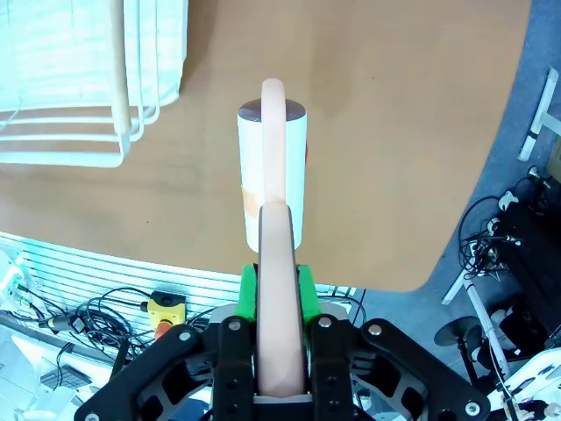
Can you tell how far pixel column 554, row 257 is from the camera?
around 985 mm
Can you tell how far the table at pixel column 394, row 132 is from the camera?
around 368 mm
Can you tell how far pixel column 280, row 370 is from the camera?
around 94 mm
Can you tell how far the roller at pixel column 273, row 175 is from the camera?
around 168 mm
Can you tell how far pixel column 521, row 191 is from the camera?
around 1267 mm
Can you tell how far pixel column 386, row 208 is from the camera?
around 430 mm
